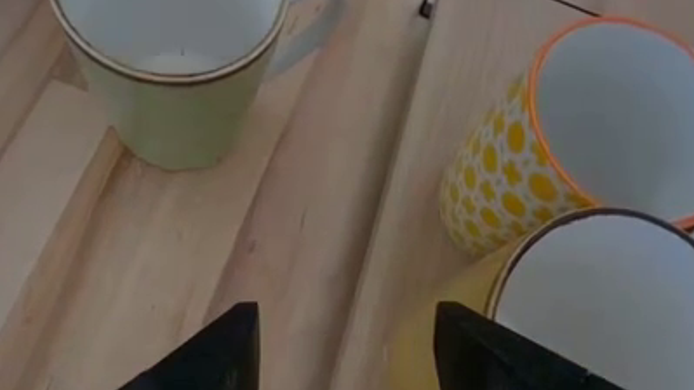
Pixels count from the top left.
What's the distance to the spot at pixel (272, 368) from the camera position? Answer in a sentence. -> The spot at pixel (272, 368) sits 29.8 cm from the camera.
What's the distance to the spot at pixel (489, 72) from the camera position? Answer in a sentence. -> The spot at pixel (489, 72) sits 34.1 cm from the camera.
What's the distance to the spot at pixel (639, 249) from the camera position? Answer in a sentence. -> The spot at pixel (639, 249) sits 18.3 cm from the camera.
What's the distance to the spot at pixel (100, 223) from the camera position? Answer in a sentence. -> The spot at pixel (100, 223) sits 30.0 cm from the camera.
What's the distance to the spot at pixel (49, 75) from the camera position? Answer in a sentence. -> The spot at pixel (49, 75) sits 31.9 cm from the camera.
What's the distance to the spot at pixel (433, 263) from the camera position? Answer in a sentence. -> The spot at pixel (433, 263) sits 29.6 cm from the camera.
